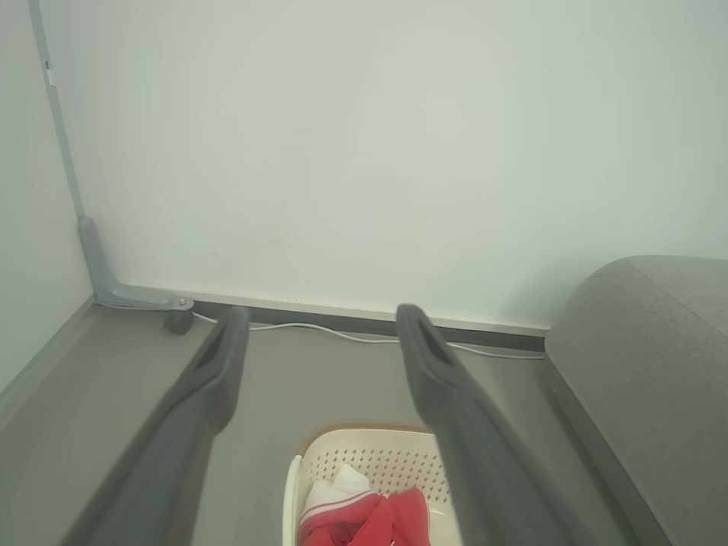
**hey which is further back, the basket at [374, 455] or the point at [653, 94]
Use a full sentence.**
Ranking the basket at [374, 455] and the point at [653, 94] by depth, the farther comes out as the point at [653, 94].

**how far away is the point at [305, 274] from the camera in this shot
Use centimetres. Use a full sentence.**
The distance from the camera to the point at [305, 274] is 83.6 centimetres.

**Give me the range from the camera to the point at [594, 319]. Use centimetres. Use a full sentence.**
From where the picture was taken, the point at [594, 319] is about 67.0 centimetres away.

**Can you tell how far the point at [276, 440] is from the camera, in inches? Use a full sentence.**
Seen from the camera, the point at [276, 440] lies at a depth of 24.4 inches.

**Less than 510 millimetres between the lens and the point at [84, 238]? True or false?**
false

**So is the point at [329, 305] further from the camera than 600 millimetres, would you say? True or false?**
true

